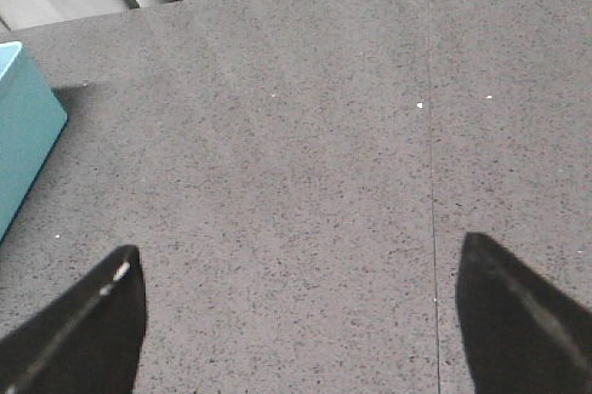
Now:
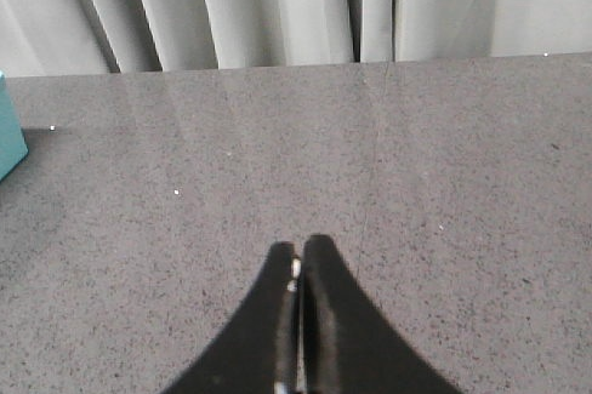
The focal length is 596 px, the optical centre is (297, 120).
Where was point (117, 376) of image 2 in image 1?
[212, 361]
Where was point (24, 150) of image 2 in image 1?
[64, 116]
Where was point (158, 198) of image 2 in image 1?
[210, 157]
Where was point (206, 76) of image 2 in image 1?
[231, 1]
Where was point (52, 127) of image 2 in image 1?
[85, 84]
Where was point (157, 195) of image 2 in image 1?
[209, 154]
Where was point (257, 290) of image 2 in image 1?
on the gripper
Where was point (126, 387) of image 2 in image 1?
[223, 372]
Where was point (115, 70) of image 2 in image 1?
[134, 6]
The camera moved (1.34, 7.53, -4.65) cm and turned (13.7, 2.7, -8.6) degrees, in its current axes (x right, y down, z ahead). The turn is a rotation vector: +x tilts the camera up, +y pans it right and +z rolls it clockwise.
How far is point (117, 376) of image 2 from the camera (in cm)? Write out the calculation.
Match in image 1: (212, 361)
Lens distortion: small
Without the rotation = (212, 361) rotated by (-13.7, -2.7, 8.6) degrees = (117, 530)
Shift in y = 530 − 376 = 154 px
Pixels from centre = 530 − 120 = 410 px
Depth = (focal length × move down − pixels from centre × move ahead) ÷ shift = (596 × 7.53 − 410 × (-4.65)) ÷ 154 = (4487.88 − (-1906.5)) ÷ 154 = 6394.38 ÷ 154 = 41.5 cm
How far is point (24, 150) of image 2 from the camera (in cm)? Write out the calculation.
Match in image 1: (64, 116)
Lens distortion: small
Without the rotation = (64, 116) rotated by (-13.7, -2.7, 8.6) degrees = (18, 223)
Shift in y = 223 − 150 = 73 px
Pixels from centre = 223 − 120 = 103 px
Depth = (focal length × move down − pixels from centre × move ahead) ÷ shift = (596 × 7.53 − 103 × (-4.65)) ÷ 73 = (4487.88 − (-478.95)) ÷ 73 = 4966.83 ÷ 73 = 68.0 cm
